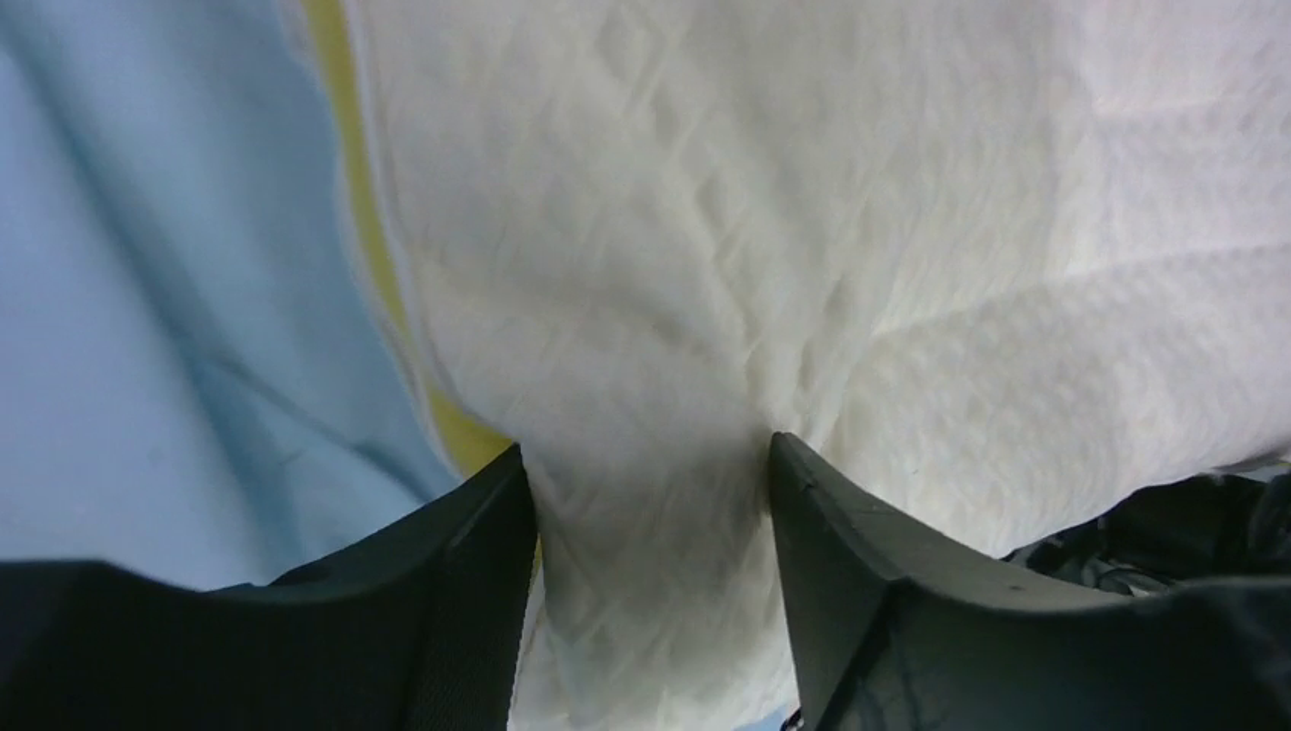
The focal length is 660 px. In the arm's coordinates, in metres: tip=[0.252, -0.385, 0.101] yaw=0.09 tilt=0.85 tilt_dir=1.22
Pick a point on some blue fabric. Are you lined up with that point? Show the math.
Blue fabric: pixel (212, 445)
Spot straight below the gripper: (656, 450)
Offset right in the image: about -0.097 m
Offset up in the image: about -0.006 m
Image right, in the arm's axes = (cos(yaw), sin(yaw)) = (cos(0.09), sin(0.09)) = (0.996, 0.090)
Image up, in the arm's axes = (-sin(yaw), cos(yaw)) = (-0.090, 0.996)
Move = offset right * image right + offset up * image up = -0.097 * (0.996, 0.090) + (-0.006) * (-0.090, 0.996) = (-0.096, -0.015) m
Target = tip + move = (0.252, -0.385) + (-0.096, -0.015) = (0.156, -0.400) m
Length of the move = sqrt((-0.096)^2 + (-0.015)^2) = 0.097 m
Lined up (within 0.02 m)? 0.097 >= 0.02, so no
